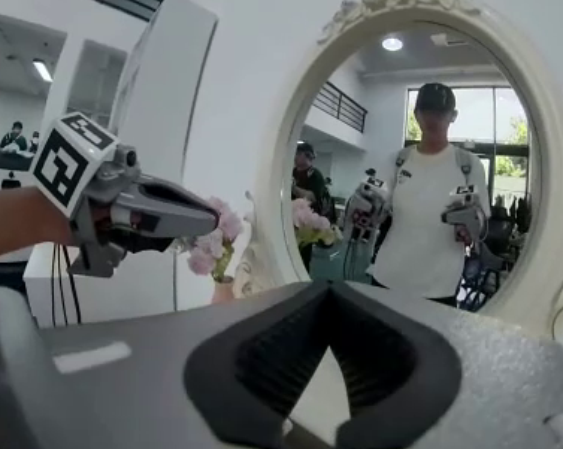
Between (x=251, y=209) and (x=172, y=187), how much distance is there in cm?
25.9

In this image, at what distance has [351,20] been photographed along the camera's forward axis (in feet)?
0.94

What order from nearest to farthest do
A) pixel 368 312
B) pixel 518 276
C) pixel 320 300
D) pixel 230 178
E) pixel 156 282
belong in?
pixel 368 312 < pixel 320 300 < pixel 518 276 < pixel 230 178 < pixel 156 282

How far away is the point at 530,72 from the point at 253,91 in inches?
22.83

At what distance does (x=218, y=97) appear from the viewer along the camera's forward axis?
0.68 meters

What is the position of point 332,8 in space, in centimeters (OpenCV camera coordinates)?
(8.4, -43.7, 32.1)

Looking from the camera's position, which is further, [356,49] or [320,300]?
[356,49]

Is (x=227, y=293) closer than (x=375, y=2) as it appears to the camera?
No

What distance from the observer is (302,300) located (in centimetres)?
9.6

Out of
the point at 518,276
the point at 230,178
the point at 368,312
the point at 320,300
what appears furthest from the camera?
the point at 230,178

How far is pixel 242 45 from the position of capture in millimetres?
580

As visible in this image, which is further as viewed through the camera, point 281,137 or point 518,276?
point 281,137

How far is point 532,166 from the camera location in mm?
172

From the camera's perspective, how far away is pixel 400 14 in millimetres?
233

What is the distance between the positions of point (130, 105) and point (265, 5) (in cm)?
59.1

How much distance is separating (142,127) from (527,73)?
1060mm

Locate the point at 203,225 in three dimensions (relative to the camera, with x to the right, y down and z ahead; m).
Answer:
(-0.078, 0.003, 0.232)

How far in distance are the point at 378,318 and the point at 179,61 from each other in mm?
1066

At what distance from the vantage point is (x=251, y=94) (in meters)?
0.54

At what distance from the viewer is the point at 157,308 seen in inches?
39.06

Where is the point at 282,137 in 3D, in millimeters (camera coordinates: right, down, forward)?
(-1, -178, 449)

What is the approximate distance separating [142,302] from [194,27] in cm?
117.4

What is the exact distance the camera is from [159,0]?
6.368 ft
